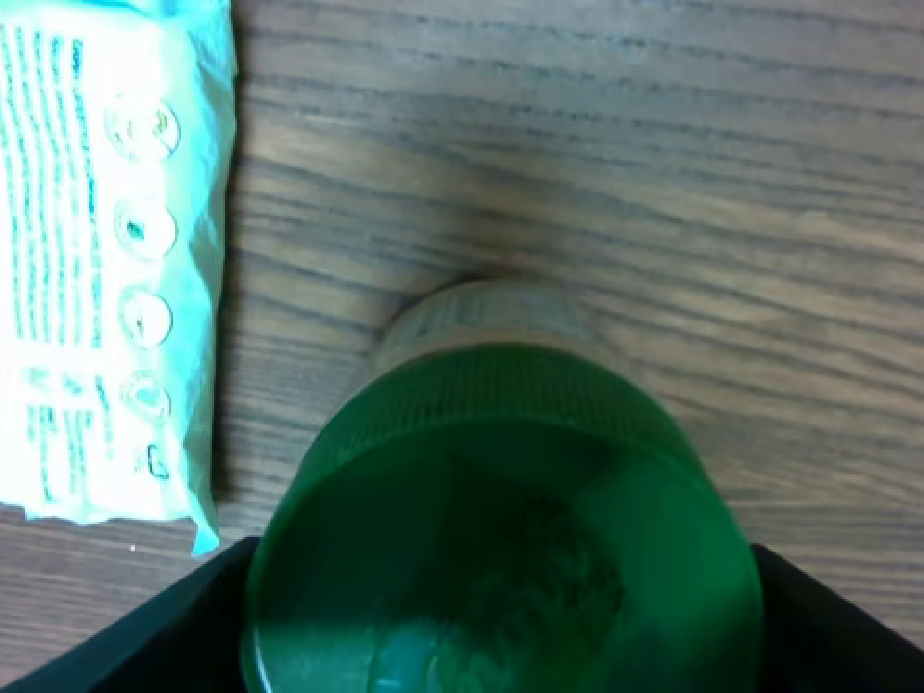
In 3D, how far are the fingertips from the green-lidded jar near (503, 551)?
The green-lidded jar near (503, 551) sits 1.1 in from the gripper's fingertips.
